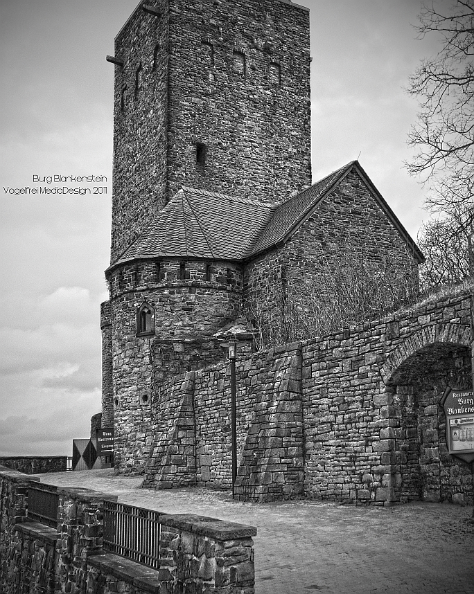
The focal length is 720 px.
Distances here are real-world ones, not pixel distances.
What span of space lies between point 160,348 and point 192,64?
1509 cm

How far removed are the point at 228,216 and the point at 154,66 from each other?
922 centimetres

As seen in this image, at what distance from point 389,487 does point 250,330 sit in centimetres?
1131

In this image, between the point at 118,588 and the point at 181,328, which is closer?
the point at 118,588

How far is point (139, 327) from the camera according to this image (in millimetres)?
24047

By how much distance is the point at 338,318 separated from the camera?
17188 millimetres

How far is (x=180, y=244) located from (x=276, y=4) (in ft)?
53.0

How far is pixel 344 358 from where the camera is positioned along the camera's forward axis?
13914 millimetres

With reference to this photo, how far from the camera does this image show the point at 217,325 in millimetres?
24156

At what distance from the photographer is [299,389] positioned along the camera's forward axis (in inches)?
595

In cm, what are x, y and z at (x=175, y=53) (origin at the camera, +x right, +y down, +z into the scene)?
(-269, -1067, 3145)

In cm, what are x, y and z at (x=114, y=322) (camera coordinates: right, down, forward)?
(-426, 88, 2500)

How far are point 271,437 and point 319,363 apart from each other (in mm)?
1820

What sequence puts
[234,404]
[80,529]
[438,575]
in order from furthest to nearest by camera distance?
[234,404], [80,529], [438,575]

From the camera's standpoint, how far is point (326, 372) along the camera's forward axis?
47.3ft

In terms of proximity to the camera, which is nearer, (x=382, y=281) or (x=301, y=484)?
(x=301, y=484)

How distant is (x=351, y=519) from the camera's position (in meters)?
11.2

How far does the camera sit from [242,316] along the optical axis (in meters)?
24.5

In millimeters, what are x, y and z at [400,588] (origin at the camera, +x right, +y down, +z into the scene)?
(1550, 2774, 6820)

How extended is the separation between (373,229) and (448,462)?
1410 centimetres

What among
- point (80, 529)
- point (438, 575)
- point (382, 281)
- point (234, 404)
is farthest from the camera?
point (382, 281)

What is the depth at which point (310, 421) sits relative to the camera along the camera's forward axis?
48.5 feet

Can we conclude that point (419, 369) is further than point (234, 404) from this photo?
No
